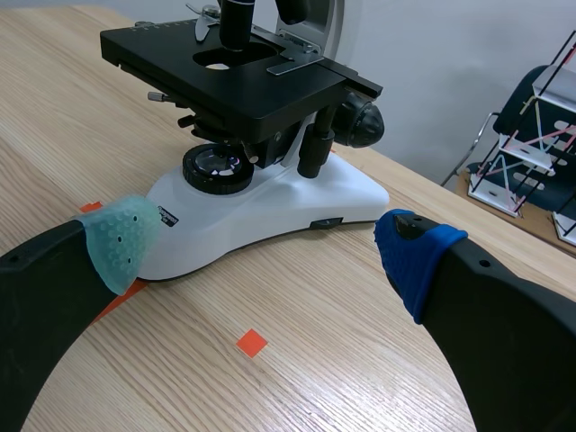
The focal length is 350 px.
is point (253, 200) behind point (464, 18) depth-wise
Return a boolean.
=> False
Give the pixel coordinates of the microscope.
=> (271, 198)
